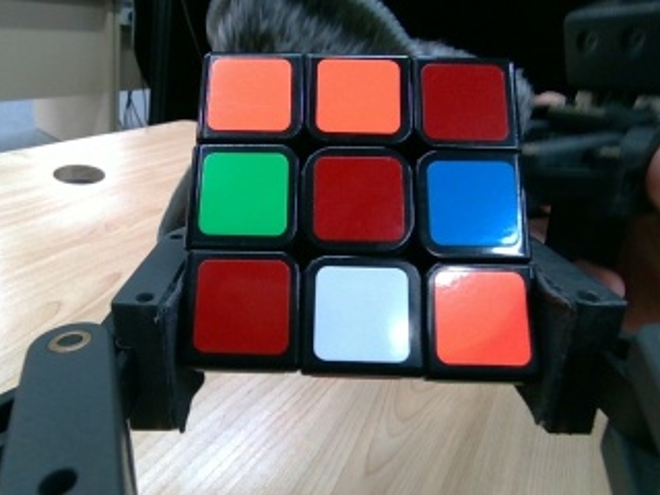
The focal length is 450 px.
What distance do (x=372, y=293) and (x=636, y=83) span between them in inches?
6.36

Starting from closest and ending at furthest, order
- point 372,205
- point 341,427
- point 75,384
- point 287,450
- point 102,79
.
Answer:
point 75,384 < point 372,205 < point 287,450 < point 341,427 < point 102,79

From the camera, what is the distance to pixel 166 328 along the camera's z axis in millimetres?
70

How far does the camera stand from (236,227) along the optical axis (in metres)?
0.08

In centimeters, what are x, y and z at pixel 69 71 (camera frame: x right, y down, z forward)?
(-95.1, -64.4, 155.4)

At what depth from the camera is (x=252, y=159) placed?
0.269ft

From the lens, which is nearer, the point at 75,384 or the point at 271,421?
the point at 75,384

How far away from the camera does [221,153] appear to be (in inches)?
3.23

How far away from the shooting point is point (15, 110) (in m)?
1.81

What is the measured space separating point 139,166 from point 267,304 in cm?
47.7

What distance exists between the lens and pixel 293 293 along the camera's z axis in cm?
7.5

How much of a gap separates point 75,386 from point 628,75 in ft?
0.68

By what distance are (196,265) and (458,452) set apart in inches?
9.68

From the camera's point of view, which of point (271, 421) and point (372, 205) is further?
point (271, 421)

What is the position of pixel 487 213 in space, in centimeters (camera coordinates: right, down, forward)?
(2.8, -0.6, 8.1)

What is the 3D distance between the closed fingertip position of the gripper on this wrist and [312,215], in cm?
3.4

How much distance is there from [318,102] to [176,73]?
1.54m

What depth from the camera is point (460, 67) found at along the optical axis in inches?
3.44

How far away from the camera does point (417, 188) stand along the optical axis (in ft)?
0.27

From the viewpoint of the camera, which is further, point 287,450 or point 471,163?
point 287,450

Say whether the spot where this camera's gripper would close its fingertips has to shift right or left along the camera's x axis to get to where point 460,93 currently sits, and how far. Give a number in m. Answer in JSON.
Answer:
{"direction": "right", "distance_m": 0.023}

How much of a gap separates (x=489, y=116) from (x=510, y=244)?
25 millimetres

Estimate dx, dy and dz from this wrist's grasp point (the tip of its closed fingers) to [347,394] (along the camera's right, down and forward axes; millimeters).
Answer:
(9, 91, 173)

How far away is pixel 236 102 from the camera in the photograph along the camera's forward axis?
0.09m

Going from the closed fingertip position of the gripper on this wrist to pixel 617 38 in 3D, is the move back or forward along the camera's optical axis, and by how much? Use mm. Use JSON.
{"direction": "forward", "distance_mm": 63}

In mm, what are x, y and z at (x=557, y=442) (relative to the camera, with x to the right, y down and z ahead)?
(145, 125, 296)

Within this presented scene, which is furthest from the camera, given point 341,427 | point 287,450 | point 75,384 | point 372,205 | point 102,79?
point 102,79
